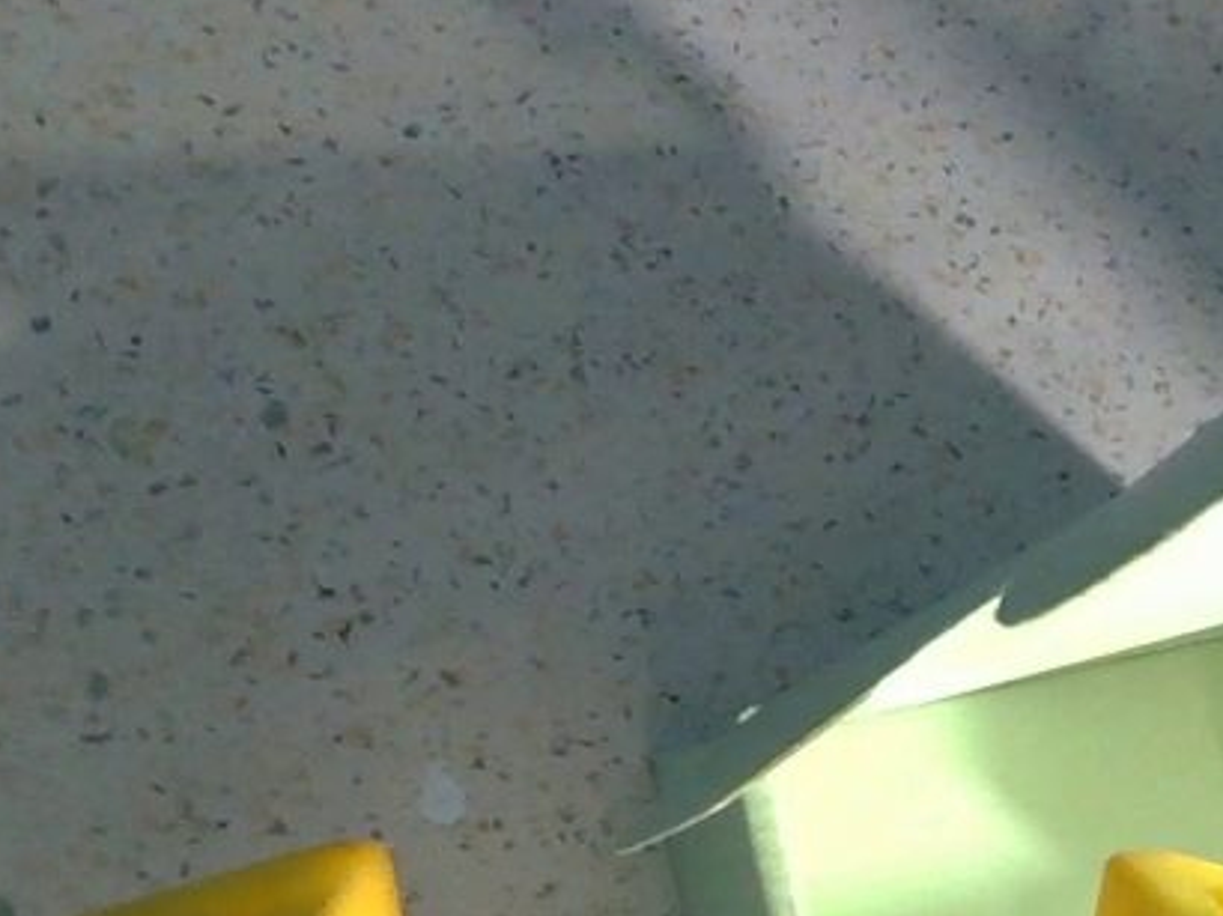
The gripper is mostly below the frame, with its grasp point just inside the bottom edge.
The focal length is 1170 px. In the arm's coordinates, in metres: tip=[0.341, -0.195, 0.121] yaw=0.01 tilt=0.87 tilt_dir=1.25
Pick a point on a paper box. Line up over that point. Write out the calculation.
Paper box: pixel (1221, 669)
Spot straight below the gripper: (506, 902)
Error right in the image: about 0.150 m
Error up in the image: about 0.048 m
Image right, in the arm's axes = (cos(yaw), sin(yaw)) = (cos(0.01), sin(0.01)) = (1.000, 0.010)
Image up, in the arm's axes = (-sin(yaw), cos(yaw)) = (-0.010, 1.000)
Move = error right * image right + error up * image up = 0.150 * (1.000, 0.010) + 0.048 * (-0.010, 1.000) = (0.150, 0.050) m
Target = tip + move = (0.341, -0.195) + (0.150, 0.050) = (0.491, -0.145) m
Distance to move = sqrt(0.150^2 + 0.050^2) = 0.158 m
Lined up already (within 0.02 m)? 0.158 >= 0.02, so no
